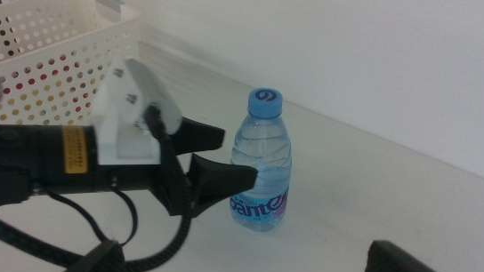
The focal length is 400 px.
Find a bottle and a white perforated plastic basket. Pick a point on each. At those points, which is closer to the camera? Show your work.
Bottle: at (262, 148), depth ≈ 36.3 cm
White perforated plastic basket: at (69, 44), depth ≈ 48.6 cm
Comparison: 36.3 < 48.6
Answer: bottle
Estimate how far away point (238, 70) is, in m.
0.686
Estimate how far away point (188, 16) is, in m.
0.690
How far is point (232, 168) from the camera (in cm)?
33.0
